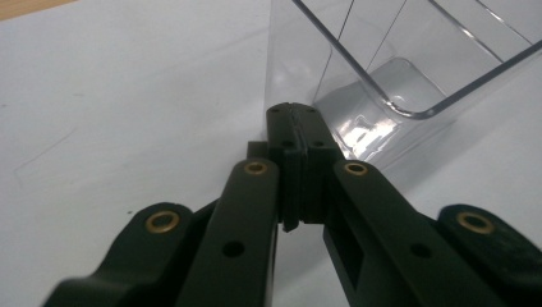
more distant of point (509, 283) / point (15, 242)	point (15, 242)
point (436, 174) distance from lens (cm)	17
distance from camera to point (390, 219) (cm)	6
